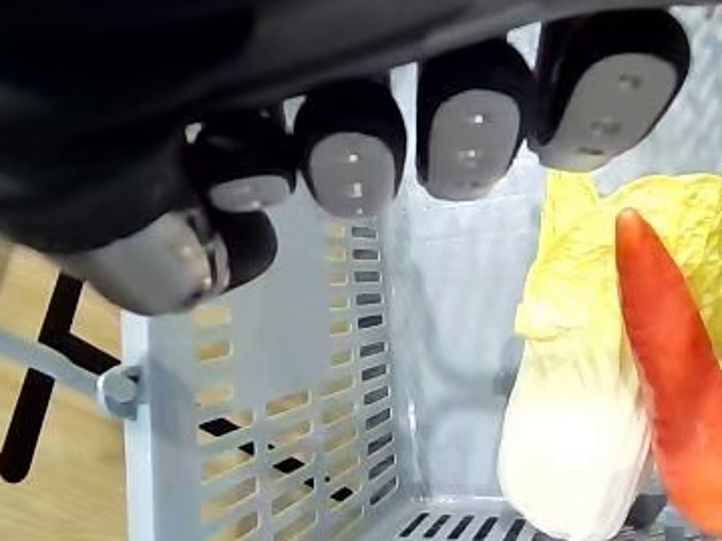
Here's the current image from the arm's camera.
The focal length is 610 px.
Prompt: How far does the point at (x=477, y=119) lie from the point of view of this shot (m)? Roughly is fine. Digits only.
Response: 0.08

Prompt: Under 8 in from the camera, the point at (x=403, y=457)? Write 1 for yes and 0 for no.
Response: 0

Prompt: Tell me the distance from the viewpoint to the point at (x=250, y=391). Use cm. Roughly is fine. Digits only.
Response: 25

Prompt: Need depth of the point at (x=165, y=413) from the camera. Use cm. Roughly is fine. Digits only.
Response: 21

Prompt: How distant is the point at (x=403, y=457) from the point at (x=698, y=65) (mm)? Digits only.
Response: 259

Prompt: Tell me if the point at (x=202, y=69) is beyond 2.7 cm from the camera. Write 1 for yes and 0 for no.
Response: 1

